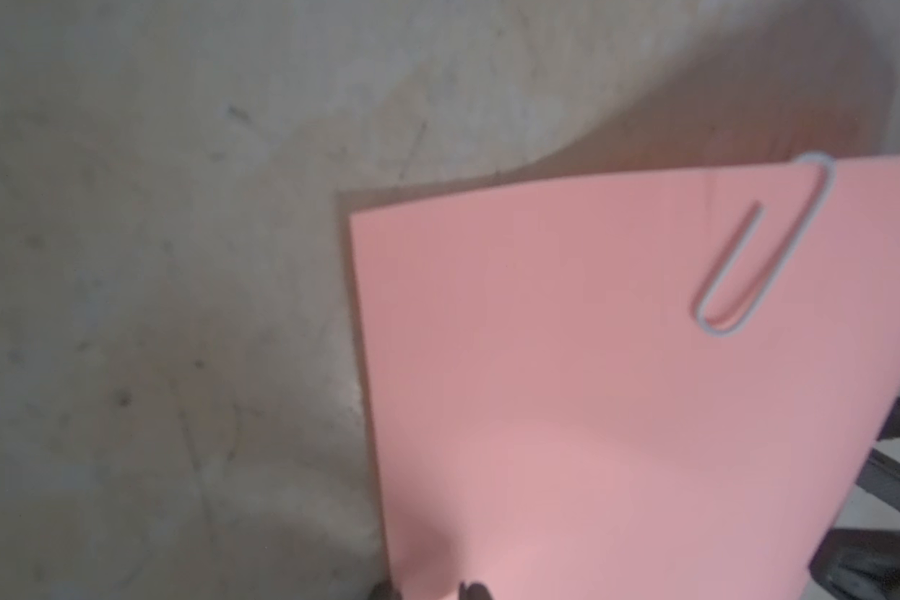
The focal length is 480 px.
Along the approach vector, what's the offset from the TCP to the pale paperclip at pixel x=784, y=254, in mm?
About 28mm, forward only.
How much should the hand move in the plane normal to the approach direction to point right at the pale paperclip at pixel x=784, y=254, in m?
Move 0.072m right and 0.056m up.
